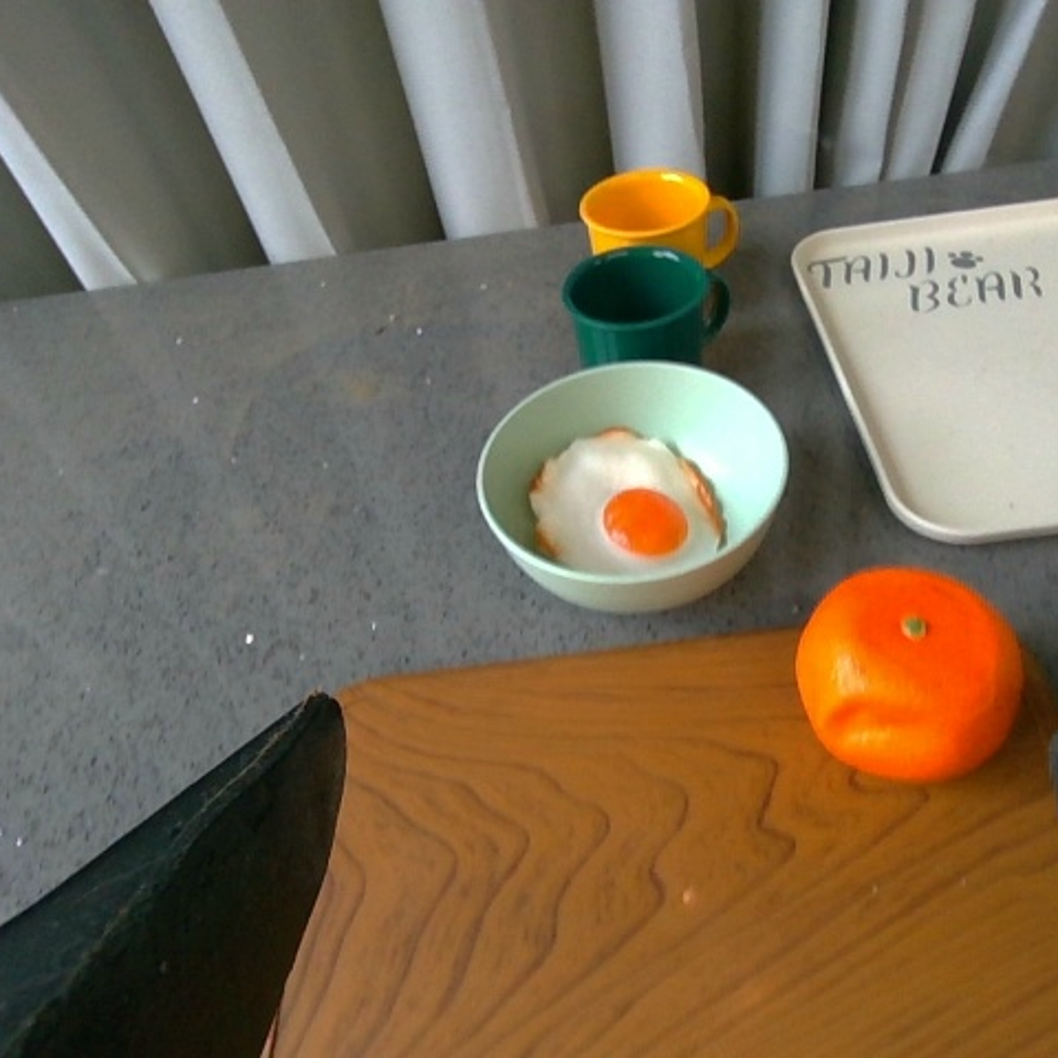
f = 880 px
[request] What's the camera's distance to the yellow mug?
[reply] 53.9 cm.
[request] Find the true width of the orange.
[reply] 7.1 cm.
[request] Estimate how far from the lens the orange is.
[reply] 27.6 cm.
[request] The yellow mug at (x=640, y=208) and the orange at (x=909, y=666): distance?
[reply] 36.7 cm.
